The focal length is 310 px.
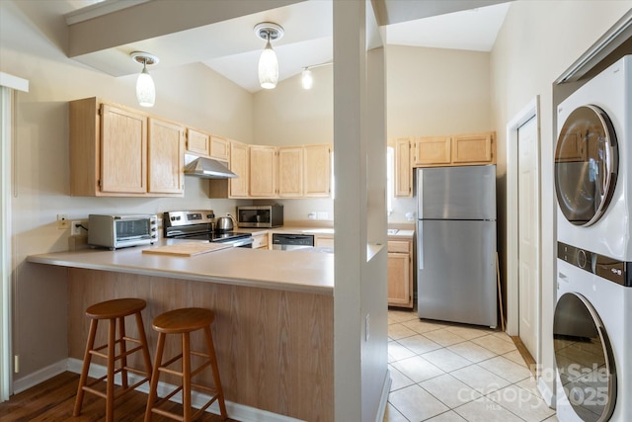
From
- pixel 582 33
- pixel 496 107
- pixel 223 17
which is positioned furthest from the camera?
pixel 496 107

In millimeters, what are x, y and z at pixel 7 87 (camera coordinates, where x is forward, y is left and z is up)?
(2045, 2065, 826)

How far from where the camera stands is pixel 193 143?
3418 mm

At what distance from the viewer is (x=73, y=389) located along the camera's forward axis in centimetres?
221

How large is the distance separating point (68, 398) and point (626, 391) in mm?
3115

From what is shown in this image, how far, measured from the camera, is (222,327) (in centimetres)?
197

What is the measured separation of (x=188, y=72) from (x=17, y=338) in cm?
312

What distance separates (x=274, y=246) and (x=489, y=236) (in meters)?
2.67

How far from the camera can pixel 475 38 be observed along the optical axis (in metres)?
3.68

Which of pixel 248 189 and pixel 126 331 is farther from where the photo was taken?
pixel 248 189

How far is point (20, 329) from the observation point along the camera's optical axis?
2.19 m

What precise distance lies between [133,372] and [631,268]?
2735mm

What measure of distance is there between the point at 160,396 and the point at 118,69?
264 centimetres

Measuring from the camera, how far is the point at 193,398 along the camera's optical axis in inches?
80.4

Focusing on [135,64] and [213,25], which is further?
[135,64]

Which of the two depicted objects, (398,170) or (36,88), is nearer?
(36,88)

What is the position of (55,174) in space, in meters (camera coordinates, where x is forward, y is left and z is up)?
(2.36, 2.01, 0.28)

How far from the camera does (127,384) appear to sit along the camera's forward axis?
2244 mm

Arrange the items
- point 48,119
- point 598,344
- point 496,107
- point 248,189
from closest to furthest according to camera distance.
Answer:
point 598,344, point 48,119, point 496,107, point 248,189

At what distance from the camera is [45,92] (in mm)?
2301

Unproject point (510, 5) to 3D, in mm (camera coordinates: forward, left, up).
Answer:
(2965, -1882, 1992)

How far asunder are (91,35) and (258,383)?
282 cm

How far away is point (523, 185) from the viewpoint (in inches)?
113
